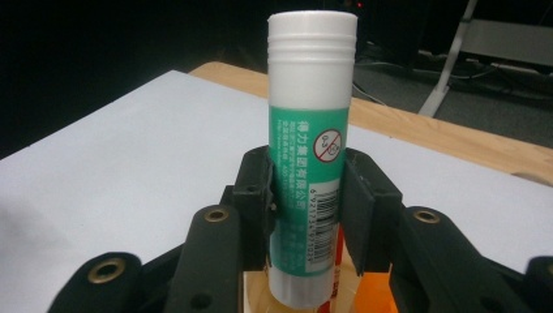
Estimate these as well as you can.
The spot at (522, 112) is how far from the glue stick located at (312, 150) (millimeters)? 1793 mm
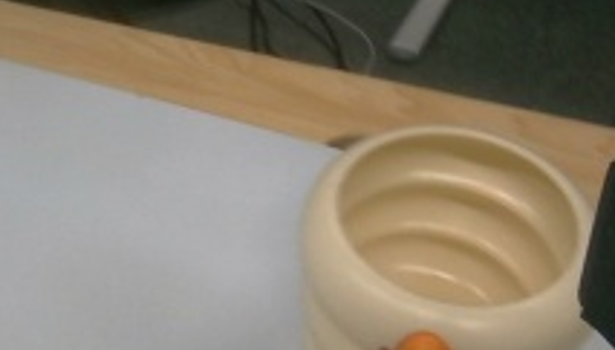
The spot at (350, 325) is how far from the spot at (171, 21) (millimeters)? 1529 mm
